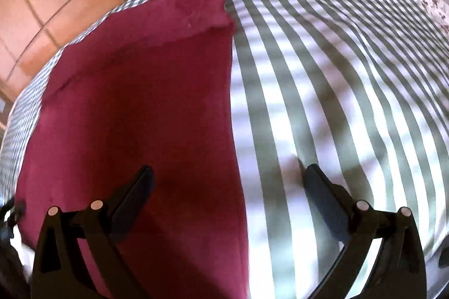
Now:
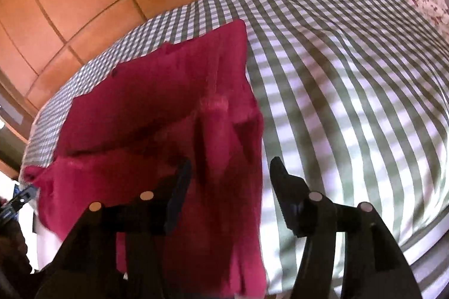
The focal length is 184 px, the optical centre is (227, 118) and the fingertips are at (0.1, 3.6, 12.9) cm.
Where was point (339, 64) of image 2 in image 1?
[359, 64]
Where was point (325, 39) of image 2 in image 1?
[339, 31]
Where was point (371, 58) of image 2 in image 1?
[390, 62]
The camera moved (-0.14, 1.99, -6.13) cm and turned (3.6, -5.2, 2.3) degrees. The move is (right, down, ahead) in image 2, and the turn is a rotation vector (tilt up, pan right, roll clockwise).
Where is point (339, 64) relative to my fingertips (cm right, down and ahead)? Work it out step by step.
Match in image 1: (359, 64)
Lens distortion: too large to triangulate
Depth by eye: about 18.2 cm
Right of the camera: about 13.2 cm
Down from the camera: about -6.5 cm
Offset = (right, down, depth) - fingertips = (13.2, -6.5, 18.2) - (0.1, 3.6, 12.9) = (13.1, -10.1, 5.3) cm
If I closed now, would that point be between the fingertips? no
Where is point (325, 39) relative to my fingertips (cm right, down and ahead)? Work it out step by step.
Match in image 1: (339, 31)
Lens distortion: too large to triangulate
Depth by eye: about 21.7 cm
Right of the camera: about 13.9 cm
Down from the camera: about -11.2 cm
Offset = (right, down, depth) - fingertips = (13.9, -11.2, 21.7) - (0.1, 3.6, 12.9) = (13.8, -14.8, 8.8) cm
If I closed now, would that point be between the fingertips? no
